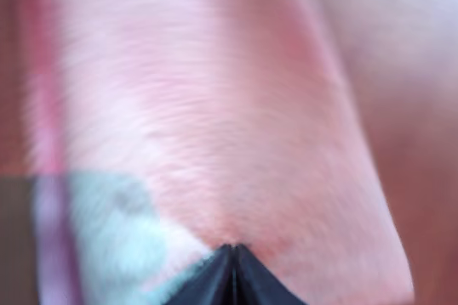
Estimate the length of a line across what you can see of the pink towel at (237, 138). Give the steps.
True size ≈ 12.9 cm
Endpoints: (33, 154), (360, 130)
Size in pixels = √((360 − 33)² + (154 − 130)²) = 328 px
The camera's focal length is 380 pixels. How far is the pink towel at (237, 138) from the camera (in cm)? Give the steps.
Distance = focal length × true size ÷ size in pixels = 380 × 12.9 ÷ 328 = 14.9 cm
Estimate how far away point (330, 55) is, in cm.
17.9
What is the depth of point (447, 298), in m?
0.153
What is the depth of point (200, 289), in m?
0.098
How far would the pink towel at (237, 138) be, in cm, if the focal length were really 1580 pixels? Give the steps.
Distance = focal length × true size ÷ size in pixels = 1580 × 12.9 ÷ 328 = 62.1 cm
